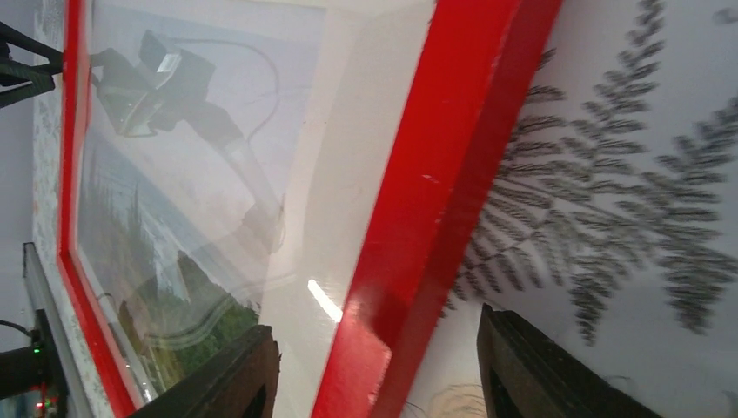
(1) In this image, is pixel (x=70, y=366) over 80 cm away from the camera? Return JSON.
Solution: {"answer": false}
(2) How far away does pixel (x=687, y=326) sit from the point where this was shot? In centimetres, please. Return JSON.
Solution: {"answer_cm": 7.2}
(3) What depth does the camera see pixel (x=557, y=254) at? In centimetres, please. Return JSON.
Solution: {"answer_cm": 8.8}
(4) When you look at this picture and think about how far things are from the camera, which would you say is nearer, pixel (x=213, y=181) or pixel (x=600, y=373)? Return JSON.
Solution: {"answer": "pixel (x=600, y=373)"}
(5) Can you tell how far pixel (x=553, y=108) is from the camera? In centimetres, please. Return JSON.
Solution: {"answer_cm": 8.7}
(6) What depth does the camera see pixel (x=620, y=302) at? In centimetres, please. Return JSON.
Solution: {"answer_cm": 8.0}
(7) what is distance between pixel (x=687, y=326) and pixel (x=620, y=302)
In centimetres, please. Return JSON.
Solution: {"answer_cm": 1.1}
